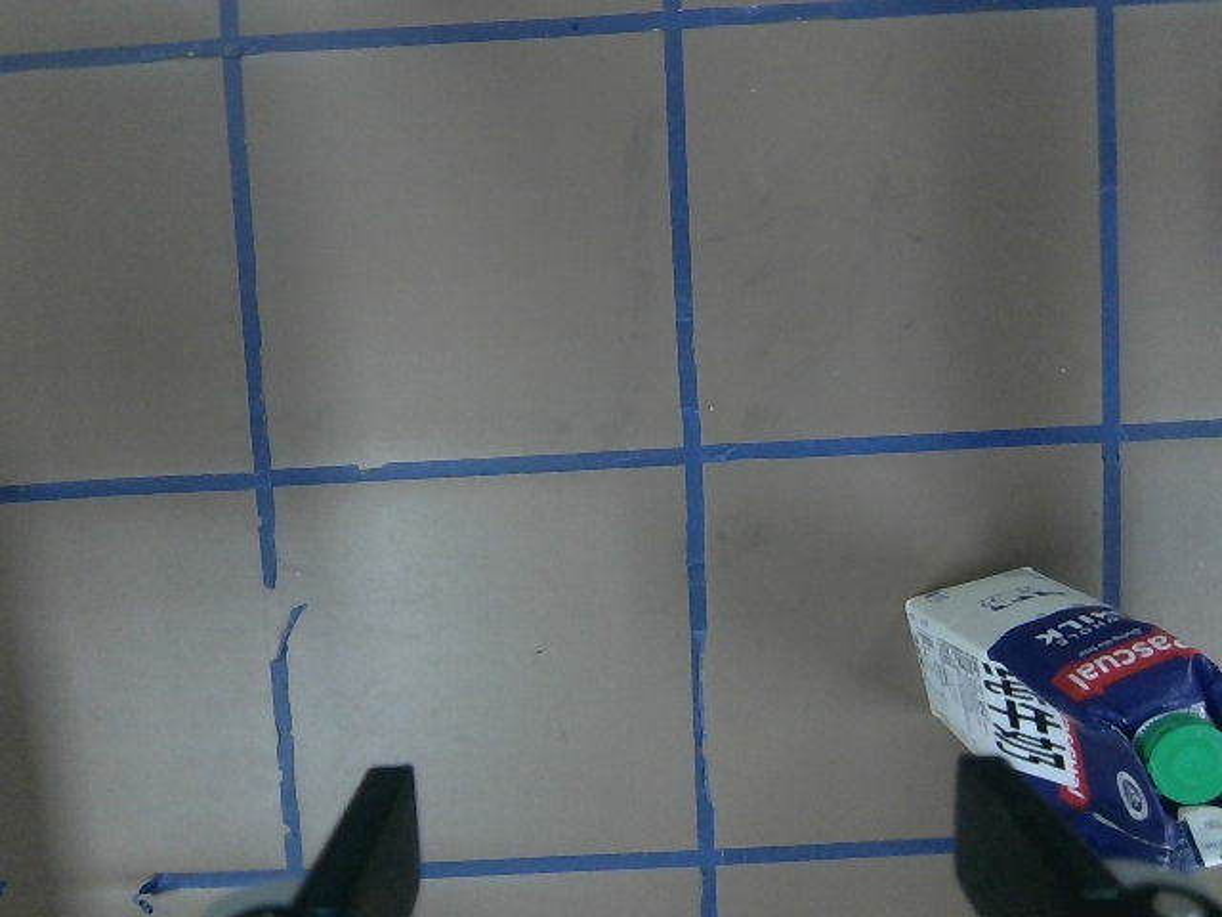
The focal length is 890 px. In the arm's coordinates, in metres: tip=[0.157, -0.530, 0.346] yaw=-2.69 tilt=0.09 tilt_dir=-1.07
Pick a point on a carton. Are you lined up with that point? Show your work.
Carton: at (1041, 682)
Where the gripper would land: (641, 545)
Offset right in the image ≈ 0.159 m
Offset up in the image ≈ -0.041 m
Image right, in the arm's axes = (cos(yaw), sin(yaw)) = (cos(-2.69), sin(-2.69)) = (-0.900, -0.436)
Image up, in the arm's axes = (-sin(yaw), cos(yaw)) = (0.436, -0.900)
Move = offset right · image right + offset up · image up = 0.159 · (-0.900, -0.436) + (-0.041) · (0.436, -0.900) = (-0.161, -0.032) m
Goal = tip + move = (0.157, -0.530) + (-0.161, -0.032) = (-0.004, -0.562) m
Distance to move = √((-0.161)² + (-0.032)²) = 0.164 m
Lined up (within 0.02 m)? 0.164 ≥ 0.02, so no
